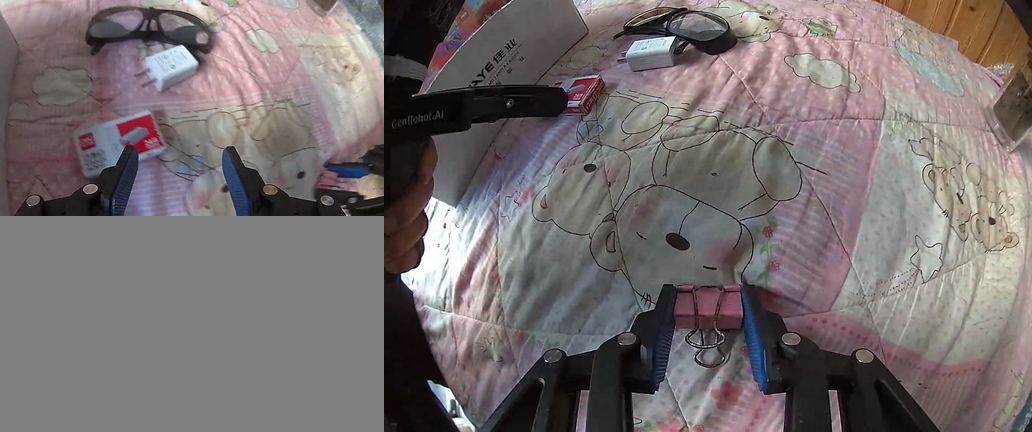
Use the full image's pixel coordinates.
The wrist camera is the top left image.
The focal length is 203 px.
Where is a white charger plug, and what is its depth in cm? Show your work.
Position in the image: (169, 71)
Endpoints: (163, 50), (180, 81)
Size in the image = sqrt((180 - 163)^2 + (81 - 50)^2) = 35 px
Real size: about 3.4 cm
Distance = focal length * real size / size in the image = 203 * 3.4 / 35 = 19.7 cm
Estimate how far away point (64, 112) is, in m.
0.16
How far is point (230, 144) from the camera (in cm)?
17.8
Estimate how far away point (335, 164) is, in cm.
17.1
